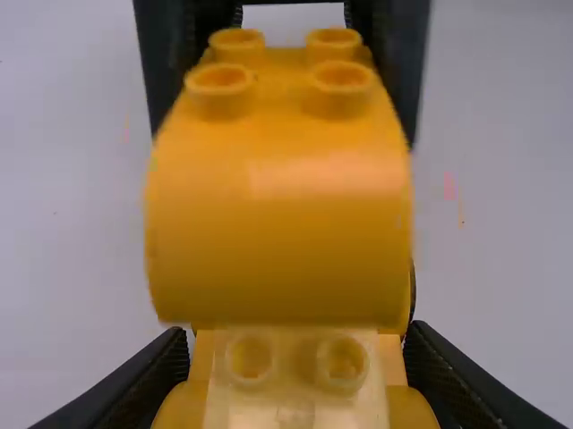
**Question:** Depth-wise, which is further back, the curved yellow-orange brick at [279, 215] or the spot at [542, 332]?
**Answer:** The spot at [542, 332].

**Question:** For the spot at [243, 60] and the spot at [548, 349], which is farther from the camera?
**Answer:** The spot at [548, 349].

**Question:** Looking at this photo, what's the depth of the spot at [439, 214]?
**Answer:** 5.4 in.

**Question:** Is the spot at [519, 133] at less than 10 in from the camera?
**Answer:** Yes.

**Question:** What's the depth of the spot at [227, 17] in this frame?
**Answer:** 3.9 in.

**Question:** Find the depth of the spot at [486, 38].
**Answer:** 9.2 in.

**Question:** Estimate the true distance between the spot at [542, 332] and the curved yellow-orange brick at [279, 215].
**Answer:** 4.3 in.

